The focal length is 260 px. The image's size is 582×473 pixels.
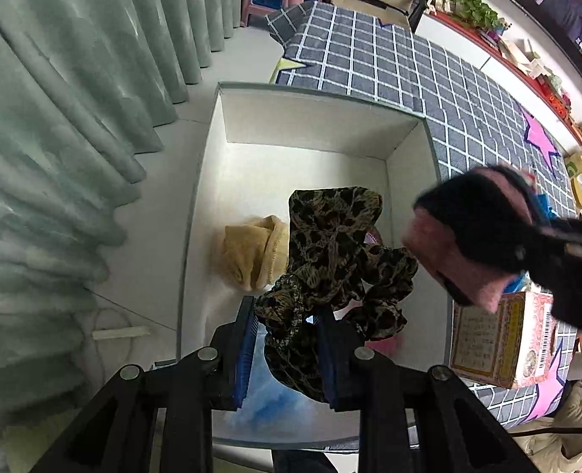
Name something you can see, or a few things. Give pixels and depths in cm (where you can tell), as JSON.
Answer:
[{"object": "tan cloth", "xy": [248, 250], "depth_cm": 22.3}, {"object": "printed carton", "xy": [503, 339]}, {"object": "white open box", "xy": [303, 118], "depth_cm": 24.1}, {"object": "leopard-print cloth", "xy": [333, 255], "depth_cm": 11.5}]

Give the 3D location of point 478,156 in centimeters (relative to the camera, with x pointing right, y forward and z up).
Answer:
(31.4, 33.8, 13.3)

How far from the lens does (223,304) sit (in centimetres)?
24.2

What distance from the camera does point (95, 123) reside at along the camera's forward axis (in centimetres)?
46.5

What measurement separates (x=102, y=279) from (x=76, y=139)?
19.44 inches

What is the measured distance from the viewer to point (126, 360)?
0.673 m

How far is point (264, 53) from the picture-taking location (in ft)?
3.397

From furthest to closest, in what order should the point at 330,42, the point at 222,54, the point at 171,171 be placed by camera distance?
the point at 222,54, the point at 171,171, the point at 330,42

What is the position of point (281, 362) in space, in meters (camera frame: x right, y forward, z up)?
(-0.004, 0.103, -0.054)

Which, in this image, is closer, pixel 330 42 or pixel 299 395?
pixel 299 395

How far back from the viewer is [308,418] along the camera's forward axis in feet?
0.540

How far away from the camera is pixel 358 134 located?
25.9 cm

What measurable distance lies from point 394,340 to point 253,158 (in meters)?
0.248

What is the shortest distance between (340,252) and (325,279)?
14 mm

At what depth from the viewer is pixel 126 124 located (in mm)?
634

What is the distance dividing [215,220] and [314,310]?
18.1 cm

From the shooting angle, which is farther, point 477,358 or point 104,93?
point 104,93

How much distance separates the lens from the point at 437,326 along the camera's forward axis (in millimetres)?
185
